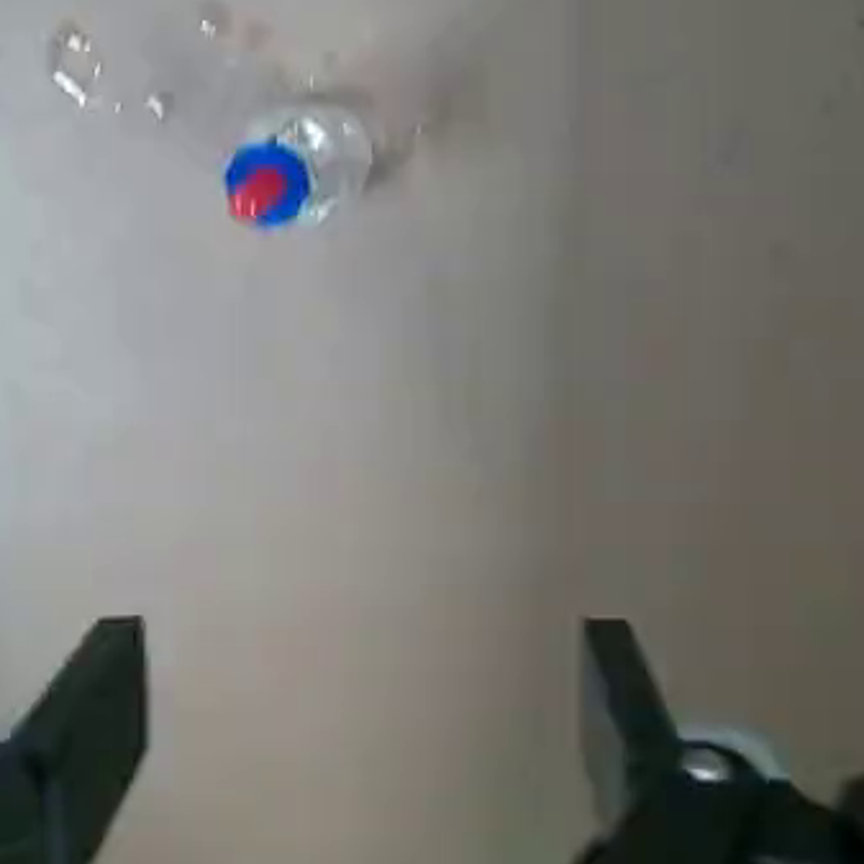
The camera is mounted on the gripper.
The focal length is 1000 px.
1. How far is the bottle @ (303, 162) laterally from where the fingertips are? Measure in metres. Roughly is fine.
0.04 to the left
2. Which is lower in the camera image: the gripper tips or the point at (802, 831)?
the point at (802, 831)
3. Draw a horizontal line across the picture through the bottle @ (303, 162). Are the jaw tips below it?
yes
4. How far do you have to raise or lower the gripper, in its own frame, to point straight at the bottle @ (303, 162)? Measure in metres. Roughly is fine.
0.08 up
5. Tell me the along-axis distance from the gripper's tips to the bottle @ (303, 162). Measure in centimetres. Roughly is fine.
27
